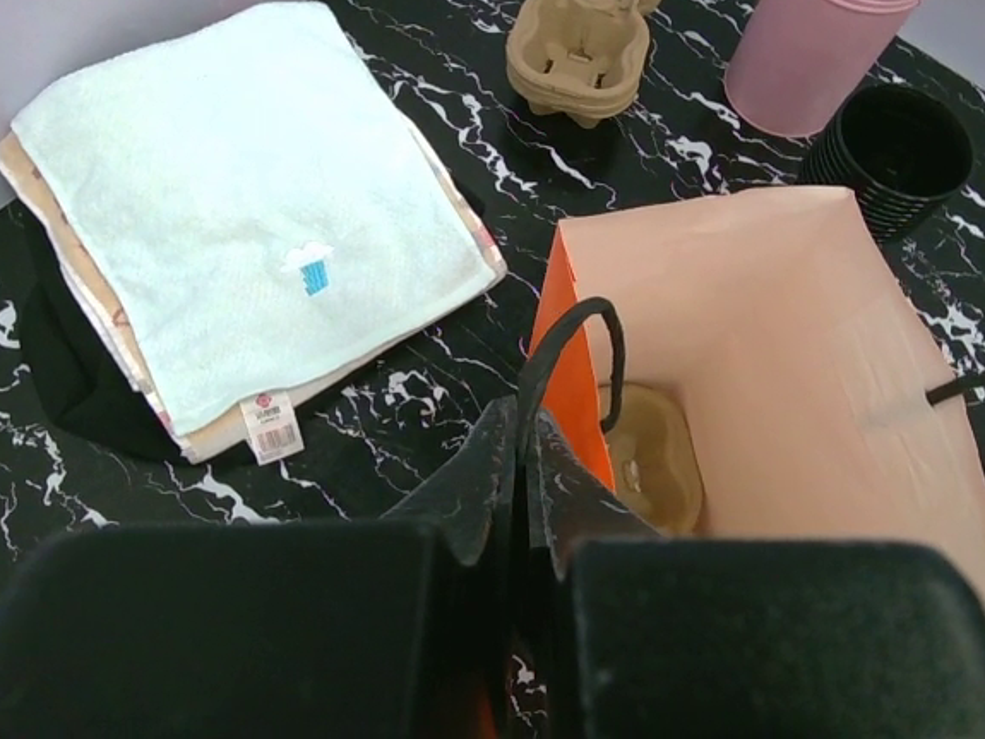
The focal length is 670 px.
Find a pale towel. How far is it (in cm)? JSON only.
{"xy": [218, 155], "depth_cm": 46.3}
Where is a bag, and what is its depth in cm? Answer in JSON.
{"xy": [763, 309], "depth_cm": 30.0}
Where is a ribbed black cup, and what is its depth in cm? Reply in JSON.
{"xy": [893, 146], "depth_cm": 45.4}
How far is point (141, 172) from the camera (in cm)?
45.0
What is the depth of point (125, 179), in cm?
44.7
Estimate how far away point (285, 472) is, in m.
0.442
